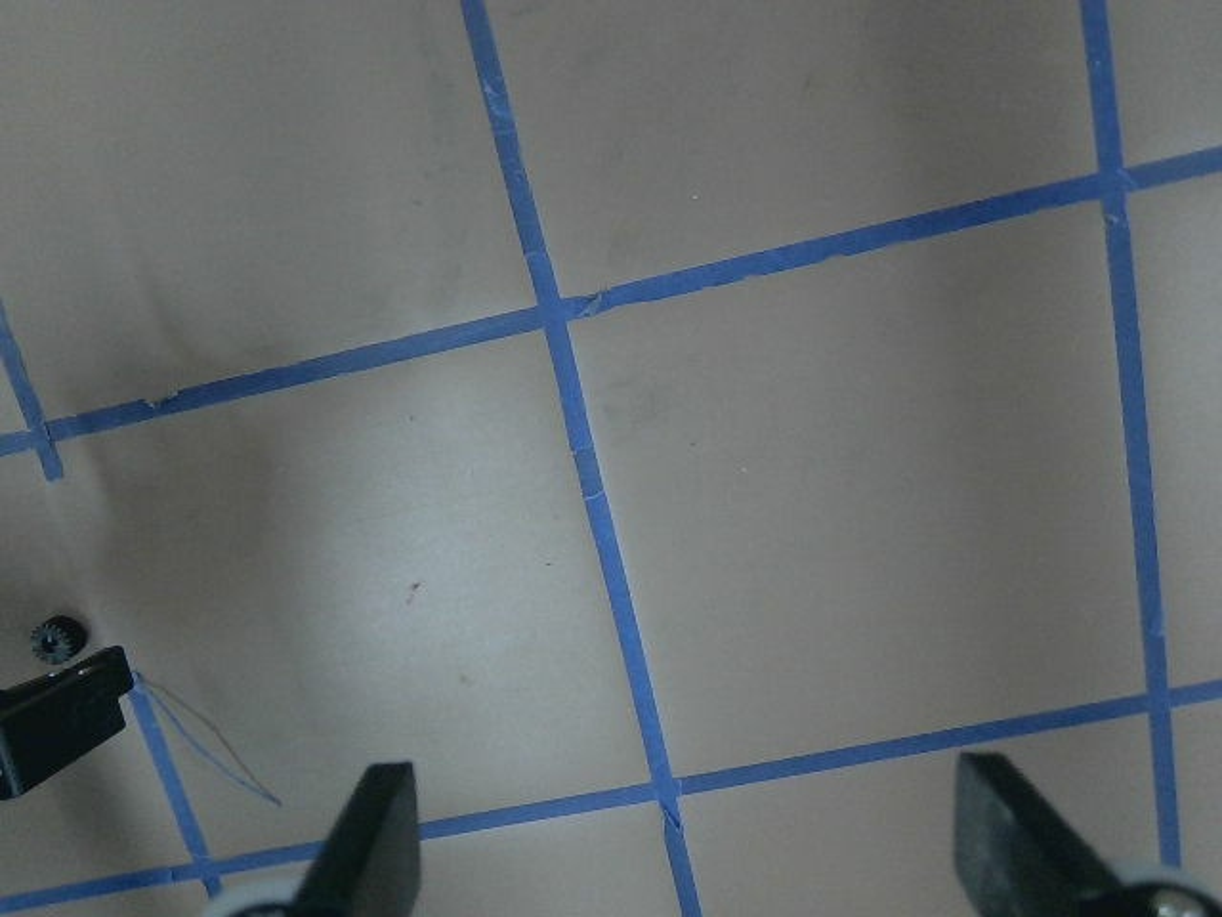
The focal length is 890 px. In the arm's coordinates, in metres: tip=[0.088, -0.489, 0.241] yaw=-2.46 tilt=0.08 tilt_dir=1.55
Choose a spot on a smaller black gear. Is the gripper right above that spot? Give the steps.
Smaller black gear: at (62, 635)
Spot straight below the gripper: (671, 490)
Offset right in the image ≈ -0.294 m
Offset up in the image ≈ -0.068 m
Image right, in the arm's axes = (cos(yaw), sin(yaw)) = (cos(-2.46), sin(-2.46)) = (-0.777, -0.630)
Image up, in the arm's axes = (-sin(yaw), cos(yaw)) = (0.630, -0.777)
Move = offset right × image right + offset up × image up = -0.294 × (-0.777, -0.630) + (-0.068) × (0.630, -0.777) = (0.186, 0.238) m
Target = tip + move = (0.088, -0.489) + (0.186, 0.238) = (0.274, -0.251) m
Length of the move = √(0.186² + 0.238²) = 0.302 m
Lined up (within 0.02 m)? 0.302 ≥ 0.02, so no
